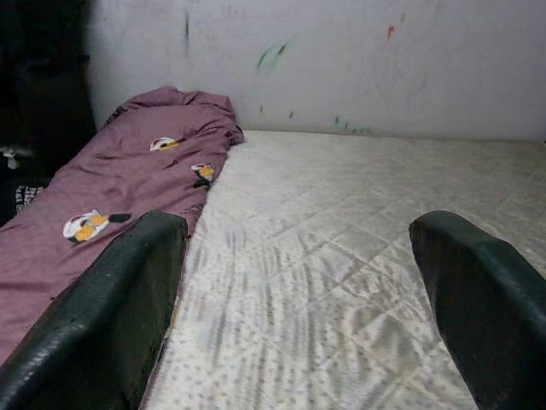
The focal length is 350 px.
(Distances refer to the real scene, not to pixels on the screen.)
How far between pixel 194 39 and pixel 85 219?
0.766m

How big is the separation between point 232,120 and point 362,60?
0.508 m

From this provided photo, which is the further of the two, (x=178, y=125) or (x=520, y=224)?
(x=178, y=125)

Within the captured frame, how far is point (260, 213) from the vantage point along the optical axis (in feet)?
2.709

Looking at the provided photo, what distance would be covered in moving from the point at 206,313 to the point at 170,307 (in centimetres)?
50.1

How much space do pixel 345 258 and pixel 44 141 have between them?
3.178ft

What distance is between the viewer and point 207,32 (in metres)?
1.193

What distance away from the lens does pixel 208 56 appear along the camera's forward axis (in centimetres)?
122.9

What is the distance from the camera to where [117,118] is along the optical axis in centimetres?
116.3

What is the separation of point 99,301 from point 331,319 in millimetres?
546

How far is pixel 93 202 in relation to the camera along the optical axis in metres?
0.803

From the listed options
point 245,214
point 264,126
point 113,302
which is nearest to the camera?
point 113,302

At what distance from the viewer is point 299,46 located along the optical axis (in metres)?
1.215

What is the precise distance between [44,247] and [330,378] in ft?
1.907

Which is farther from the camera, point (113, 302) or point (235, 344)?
point (235, 344)

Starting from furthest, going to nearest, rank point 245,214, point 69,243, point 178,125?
1. point 178,125
2. point 245,214
3. point 69,243

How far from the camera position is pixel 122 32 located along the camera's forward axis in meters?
1.193

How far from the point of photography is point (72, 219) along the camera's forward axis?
0.748m

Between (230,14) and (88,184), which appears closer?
(88,184)

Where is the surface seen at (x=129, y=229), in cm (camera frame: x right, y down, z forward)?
(-3.5, 0.7, 8.3)

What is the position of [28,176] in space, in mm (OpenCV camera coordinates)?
(-761, -78, 1074)

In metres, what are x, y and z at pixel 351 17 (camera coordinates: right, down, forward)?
(0.259, -0.621, 1.172)

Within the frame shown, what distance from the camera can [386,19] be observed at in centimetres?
117.3
